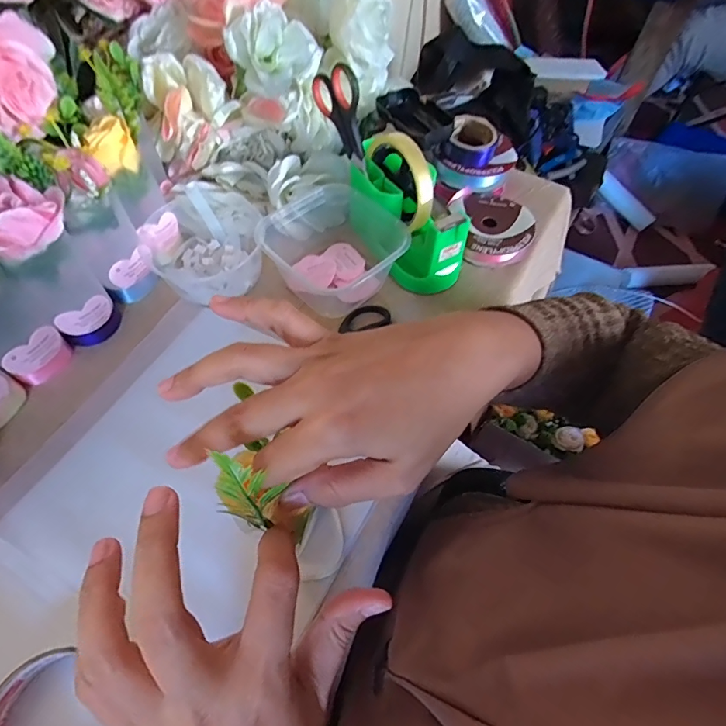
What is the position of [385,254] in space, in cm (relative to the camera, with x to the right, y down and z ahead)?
(2.3, -11.1, 45.5)

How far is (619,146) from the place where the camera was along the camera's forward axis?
1354 mm

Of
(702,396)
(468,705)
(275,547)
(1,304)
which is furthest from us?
(1,304)

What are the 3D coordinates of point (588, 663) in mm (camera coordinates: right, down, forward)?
(98, 130, 193)

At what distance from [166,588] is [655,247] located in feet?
5.153

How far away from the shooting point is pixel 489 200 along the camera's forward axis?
50.2 centimetres

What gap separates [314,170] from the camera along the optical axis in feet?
1.523

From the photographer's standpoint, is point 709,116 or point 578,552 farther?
point 709,116

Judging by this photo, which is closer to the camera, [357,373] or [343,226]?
[357,373]

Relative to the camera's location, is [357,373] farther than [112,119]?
No

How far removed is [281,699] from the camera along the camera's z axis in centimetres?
16.8

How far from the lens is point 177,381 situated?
0.693 feet

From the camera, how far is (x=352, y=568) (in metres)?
0.313

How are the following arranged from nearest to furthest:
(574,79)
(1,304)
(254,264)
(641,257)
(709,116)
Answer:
(1,304) < (254,264) < (574,79) < (641,257) < (709,116)

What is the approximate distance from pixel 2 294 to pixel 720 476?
18.63 inches

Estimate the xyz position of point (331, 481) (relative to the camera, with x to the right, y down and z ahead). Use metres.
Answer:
(-0.014, 0.055, 0.205)

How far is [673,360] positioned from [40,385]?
49.4 centimetres

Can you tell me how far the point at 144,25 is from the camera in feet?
1.431

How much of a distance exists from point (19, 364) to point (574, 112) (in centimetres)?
120.7

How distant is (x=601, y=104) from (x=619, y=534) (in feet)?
3.757

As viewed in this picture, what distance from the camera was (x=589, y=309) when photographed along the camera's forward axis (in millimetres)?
319

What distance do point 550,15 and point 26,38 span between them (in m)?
1.549

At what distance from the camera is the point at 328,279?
0.445 metres
